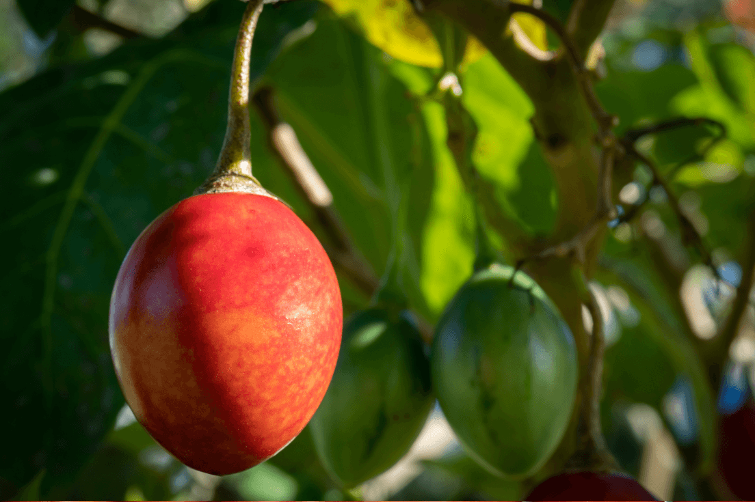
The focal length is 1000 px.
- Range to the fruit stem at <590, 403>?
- around 11.5 in
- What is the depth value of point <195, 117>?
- around 12.4 in
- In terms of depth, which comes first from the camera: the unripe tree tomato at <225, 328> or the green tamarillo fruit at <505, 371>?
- the unripe tree tomato
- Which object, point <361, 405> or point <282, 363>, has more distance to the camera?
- point <361, 405>
